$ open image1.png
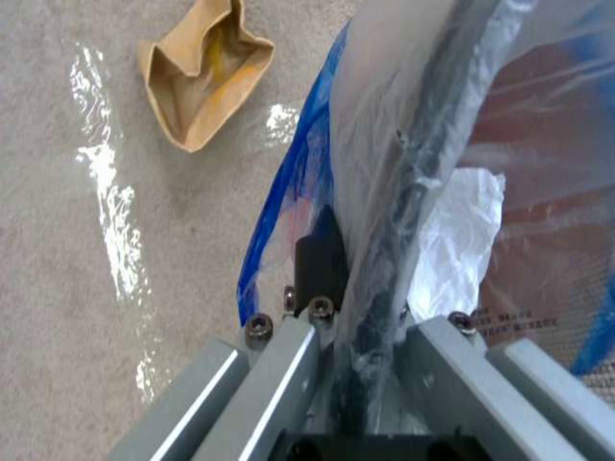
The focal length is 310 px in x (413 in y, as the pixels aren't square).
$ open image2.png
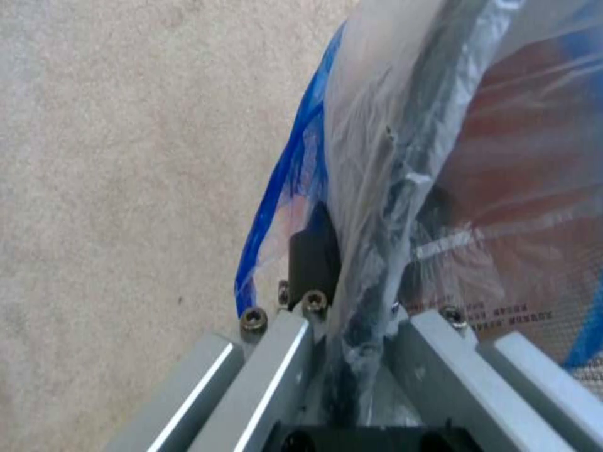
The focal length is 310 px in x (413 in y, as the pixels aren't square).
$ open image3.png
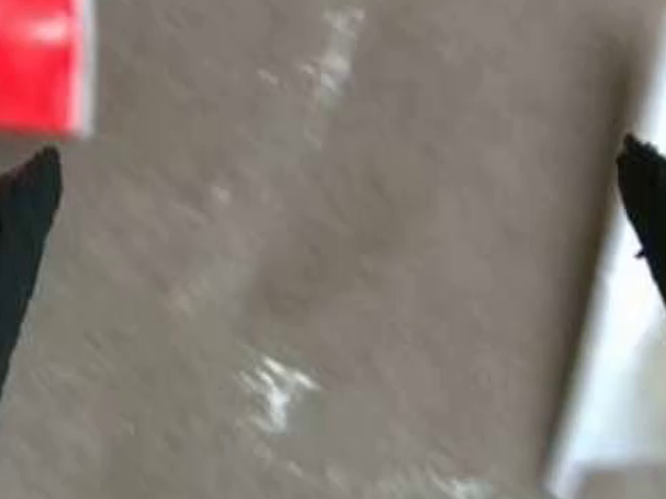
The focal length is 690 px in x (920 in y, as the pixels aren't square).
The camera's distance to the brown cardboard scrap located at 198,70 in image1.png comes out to 36.1 cm.
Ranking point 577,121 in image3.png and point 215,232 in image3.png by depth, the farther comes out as point 577,121 in image3.png.
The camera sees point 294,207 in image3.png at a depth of 37.1 cm.
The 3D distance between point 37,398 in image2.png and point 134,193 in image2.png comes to 23.8 cm.
